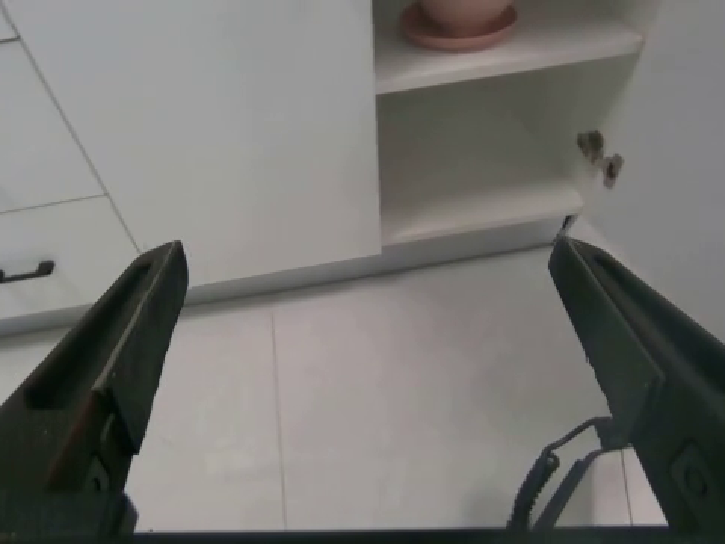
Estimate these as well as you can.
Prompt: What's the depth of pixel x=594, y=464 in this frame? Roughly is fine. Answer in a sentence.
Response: The depth is 730 millimeters.

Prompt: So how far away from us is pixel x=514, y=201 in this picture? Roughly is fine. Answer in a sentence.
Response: Pixel x=514, y=201 sits about 919 millimeters away.

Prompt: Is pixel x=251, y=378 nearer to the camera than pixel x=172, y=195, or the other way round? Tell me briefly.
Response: Pixel x=172, y=195, by the look of it.

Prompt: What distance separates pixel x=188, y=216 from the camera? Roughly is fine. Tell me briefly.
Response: Estimated at 734 millimeters.

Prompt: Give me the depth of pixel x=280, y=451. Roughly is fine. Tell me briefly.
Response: 761 millimeters from the camera.

